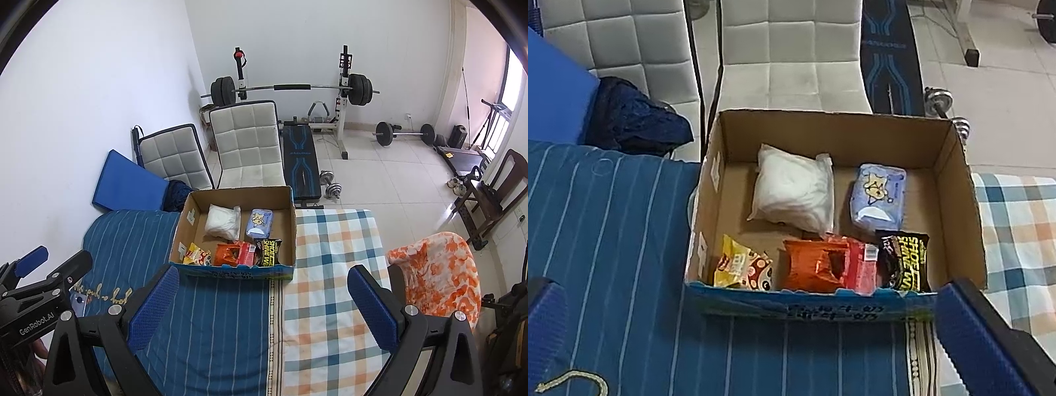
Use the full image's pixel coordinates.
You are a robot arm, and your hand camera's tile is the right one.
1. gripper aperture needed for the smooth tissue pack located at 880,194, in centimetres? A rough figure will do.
That'd be about 8 centimetres.
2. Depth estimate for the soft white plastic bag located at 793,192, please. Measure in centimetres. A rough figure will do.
58 centimetres or so.
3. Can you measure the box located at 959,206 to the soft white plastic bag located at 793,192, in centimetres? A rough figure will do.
Looks like 22 centimetres.
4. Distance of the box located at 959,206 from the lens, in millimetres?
543 millimetres.
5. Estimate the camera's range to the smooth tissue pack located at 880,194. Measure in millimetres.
It's 597 millimetres away.
